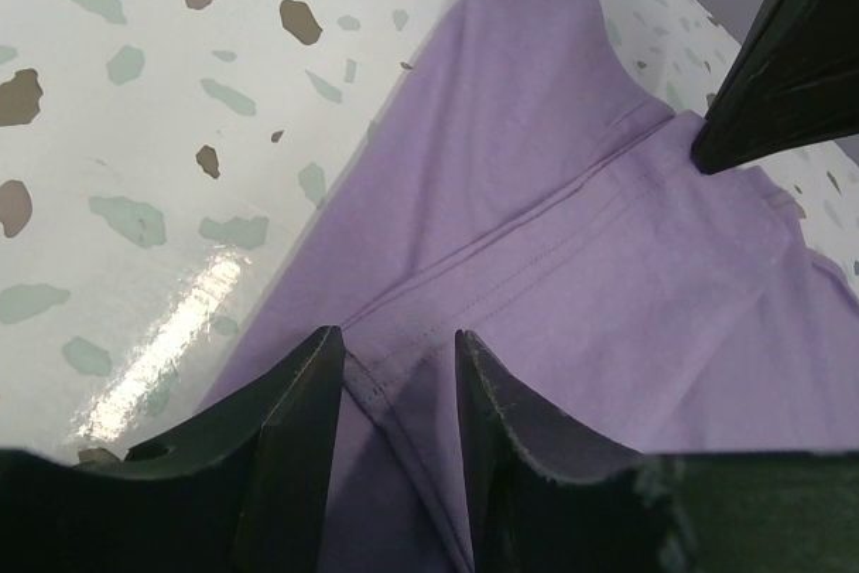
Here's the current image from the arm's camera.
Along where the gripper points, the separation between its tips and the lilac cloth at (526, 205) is 6.9 centimetres.
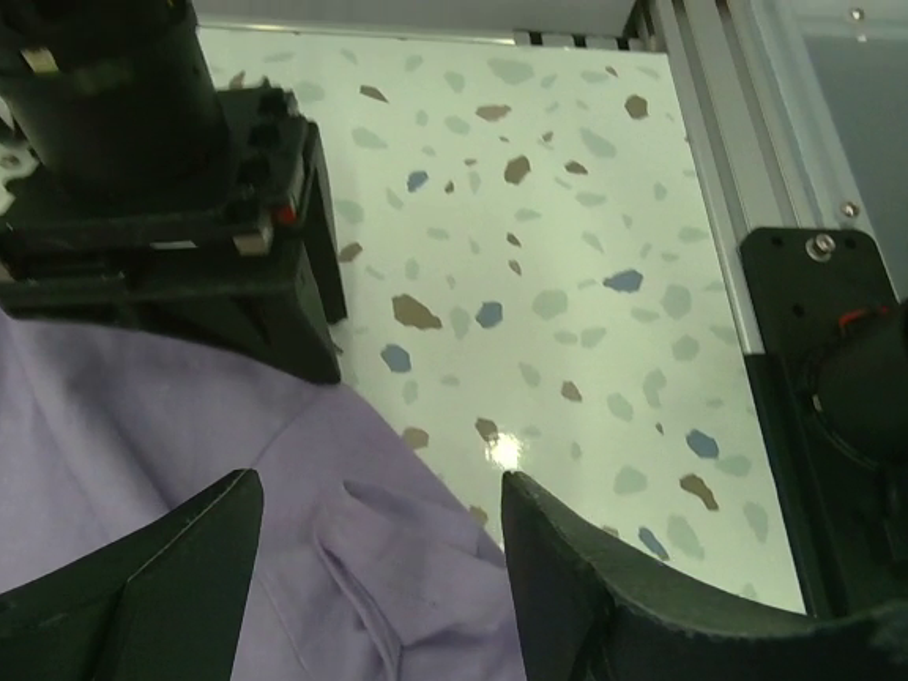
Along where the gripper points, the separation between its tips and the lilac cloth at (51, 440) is 7.4 centimetres.
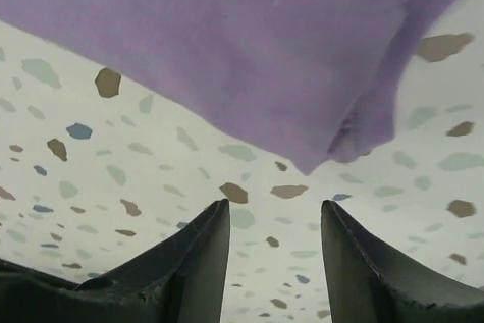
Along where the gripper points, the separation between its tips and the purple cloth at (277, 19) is 6.4 centimetres.
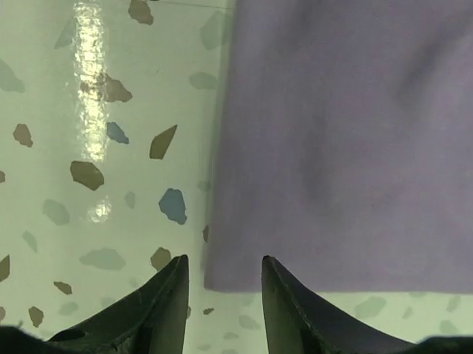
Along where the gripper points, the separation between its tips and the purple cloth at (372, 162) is 5.5 centimetres.
